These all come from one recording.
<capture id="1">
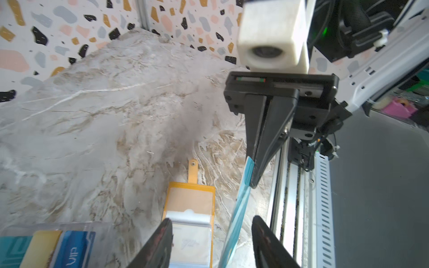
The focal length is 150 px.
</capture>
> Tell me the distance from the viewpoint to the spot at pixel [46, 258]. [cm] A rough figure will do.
22 cm.
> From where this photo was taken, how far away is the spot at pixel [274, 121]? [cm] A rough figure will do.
14 cm.
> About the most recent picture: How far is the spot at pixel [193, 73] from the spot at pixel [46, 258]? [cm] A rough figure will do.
55 cm.
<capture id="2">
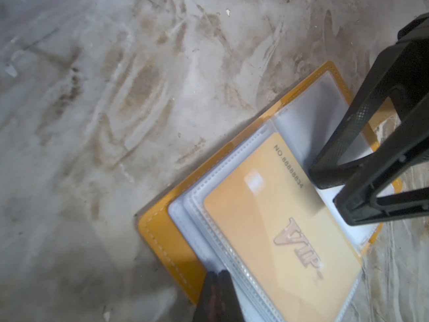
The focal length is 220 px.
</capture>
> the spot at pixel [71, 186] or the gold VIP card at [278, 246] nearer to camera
The spot at pixel [71, 186].
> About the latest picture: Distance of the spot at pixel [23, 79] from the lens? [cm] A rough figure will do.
9 cm.
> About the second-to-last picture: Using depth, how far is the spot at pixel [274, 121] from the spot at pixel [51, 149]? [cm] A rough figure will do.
47 cm.
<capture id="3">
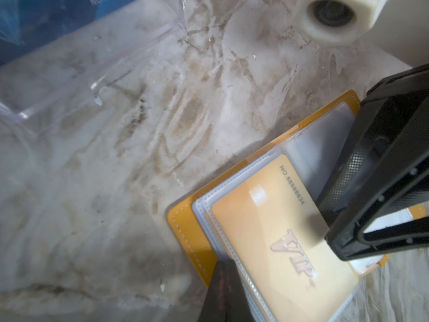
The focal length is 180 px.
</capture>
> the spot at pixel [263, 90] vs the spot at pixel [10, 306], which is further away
The spot at pixel [263, 90].
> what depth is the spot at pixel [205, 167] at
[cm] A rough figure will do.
11 cm.
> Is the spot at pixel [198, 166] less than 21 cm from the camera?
Yes.
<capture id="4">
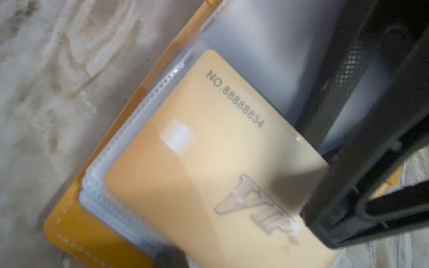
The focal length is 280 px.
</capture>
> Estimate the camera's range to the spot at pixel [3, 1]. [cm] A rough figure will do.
8 cm.
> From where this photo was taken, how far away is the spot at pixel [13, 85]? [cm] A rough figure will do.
8 cm.
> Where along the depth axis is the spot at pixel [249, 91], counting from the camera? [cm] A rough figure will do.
9 cm.
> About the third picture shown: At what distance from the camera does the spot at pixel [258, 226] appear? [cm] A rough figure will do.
9 cm.
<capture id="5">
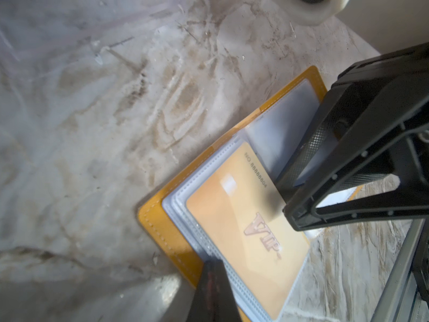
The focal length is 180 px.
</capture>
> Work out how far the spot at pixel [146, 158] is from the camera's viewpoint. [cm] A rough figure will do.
9 cm.
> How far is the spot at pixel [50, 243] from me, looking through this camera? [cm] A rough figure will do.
7 cm.
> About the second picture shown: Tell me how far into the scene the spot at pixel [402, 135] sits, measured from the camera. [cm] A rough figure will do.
9 cm.
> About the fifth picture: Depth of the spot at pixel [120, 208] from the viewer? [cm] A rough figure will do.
8 cm.
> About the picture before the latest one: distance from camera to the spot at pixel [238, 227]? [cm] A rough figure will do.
10 cm.
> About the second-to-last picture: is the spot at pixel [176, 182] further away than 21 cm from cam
No.
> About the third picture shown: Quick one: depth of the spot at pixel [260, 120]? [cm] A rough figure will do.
13 cm.
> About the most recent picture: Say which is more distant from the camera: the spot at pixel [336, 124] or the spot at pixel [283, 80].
The spot at pixel [283, 80].
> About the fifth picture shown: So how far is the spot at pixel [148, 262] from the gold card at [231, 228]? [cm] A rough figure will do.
4 cm.
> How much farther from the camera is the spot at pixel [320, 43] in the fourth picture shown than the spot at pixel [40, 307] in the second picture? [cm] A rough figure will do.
3 cm.
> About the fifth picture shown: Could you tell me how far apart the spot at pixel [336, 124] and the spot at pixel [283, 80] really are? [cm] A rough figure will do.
9 cm.
